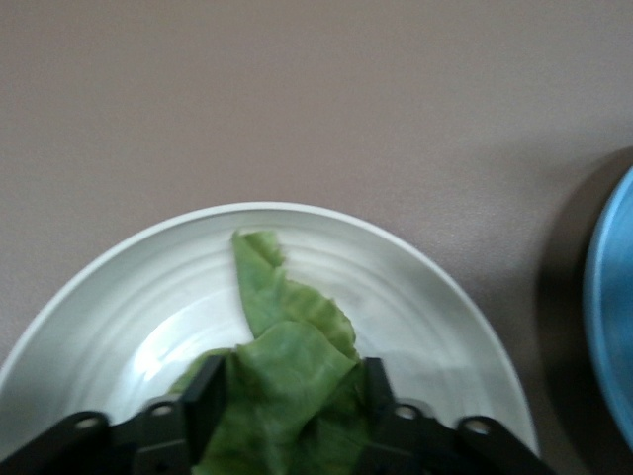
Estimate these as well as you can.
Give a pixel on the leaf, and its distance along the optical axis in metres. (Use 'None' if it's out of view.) (288, 346), 0.136m
